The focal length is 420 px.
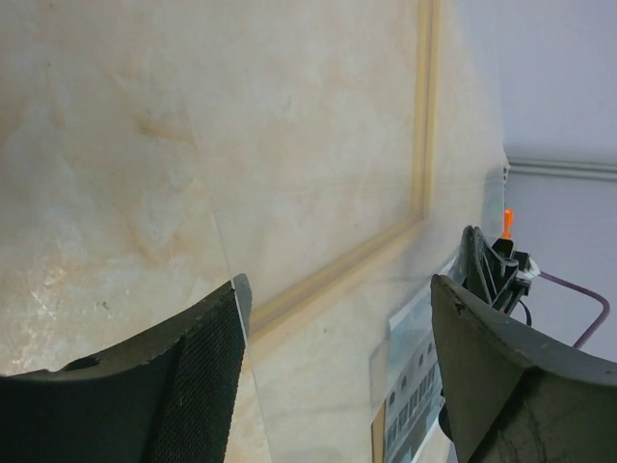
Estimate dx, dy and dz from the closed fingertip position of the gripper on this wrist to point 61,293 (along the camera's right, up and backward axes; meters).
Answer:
(-0.113, -0.006, -0.029)

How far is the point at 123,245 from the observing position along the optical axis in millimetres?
196

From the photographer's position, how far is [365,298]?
0.412 meters

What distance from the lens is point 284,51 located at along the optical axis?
261 mm

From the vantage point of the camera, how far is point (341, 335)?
0.383m

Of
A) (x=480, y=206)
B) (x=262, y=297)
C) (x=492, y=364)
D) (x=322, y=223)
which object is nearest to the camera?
(x=492, y=364)

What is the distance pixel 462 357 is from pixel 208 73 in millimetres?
184

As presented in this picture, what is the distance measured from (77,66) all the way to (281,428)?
0.277 metres

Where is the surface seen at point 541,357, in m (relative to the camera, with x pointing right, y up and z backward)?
(0.043, -0.023, -0.074)

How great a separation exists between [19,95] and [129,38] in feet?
0.167

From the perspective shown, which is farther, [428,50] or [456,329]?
[428,50]

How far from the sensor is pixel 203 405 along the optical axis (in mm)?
100

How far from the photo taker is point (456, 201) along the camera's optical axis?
2.009 feet

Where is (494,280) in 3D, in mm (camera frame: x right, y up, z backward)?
(197, -52, -427)

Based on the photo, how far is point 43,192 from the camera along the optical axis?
0.166 metres

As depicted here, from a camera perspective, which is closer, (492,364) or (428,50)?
(492,364)

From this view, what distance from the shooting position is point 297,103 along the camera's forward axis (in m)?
0.278

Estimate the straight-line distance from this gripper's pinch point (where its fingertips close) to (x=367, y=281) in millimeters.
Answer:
266

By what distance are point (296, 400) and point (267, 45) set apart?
262mm

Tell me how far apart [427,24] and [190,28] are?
300mm

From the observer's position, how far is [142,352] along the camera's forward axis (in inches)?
3.28

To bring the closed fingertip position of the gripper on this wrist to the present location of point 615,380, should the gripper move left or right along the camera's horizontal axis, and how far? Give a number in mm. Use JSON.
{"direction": "right", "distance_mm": 28}

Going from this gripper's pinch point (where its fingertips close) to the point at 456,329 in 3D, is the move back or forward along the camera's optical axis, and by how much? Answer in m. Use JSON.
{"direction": "back", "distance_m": 0.036}

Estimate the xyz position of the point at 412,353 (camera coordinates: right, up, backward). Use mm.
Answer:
(139, -163, -547)

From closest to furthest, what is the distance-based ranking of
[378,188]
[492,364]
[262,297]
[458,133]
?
[492,364] < [262,297] < [378,188] < [458,133]

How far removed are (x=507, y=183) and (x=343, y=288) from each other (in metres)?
0.769

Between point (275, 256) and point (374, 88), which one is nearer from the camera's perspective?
point (275, 256)
